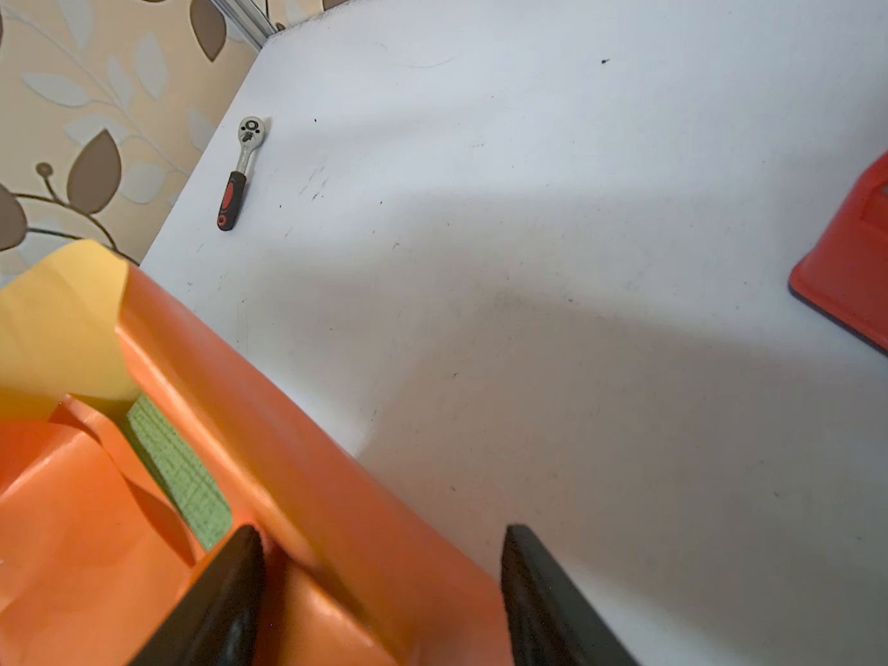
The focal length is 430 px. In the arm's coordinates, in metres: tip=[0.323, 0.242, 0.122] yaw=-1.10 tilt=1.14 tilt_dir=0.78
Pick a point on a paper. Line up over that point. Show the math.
Paper: at (73, 530)
Where the gripper would land: (379, 549)
Gap right in the picture ≈ -0.095 m
Gap up in the picture ≈ 0.008 m
Picture right, in the arm's axes = (cos(yaw), sin(yaw)) = (cos(-1.10), sin(-1.10)) = (0.454, -0.891)
Picture up, in the arm's axes = (-sin(yaw), cos(yaw)) = (0.891, 0.454)
Move = gap right × picture right + gap up × picture up = -0.095 × (0.454, -0.891) + 0.008 × (0.891, 0.454) = (-0.036, 0.088) m
Goal = tip + move = (0.323, 0.242) + (-0.036, 0.088) = (0.287, 0.330) m
Length of the move = √((-0.036)² + 0.088²) = 0.095 m
Lined up before moving (within 0.02 m)? 0.095 ≥ 0.02, so no
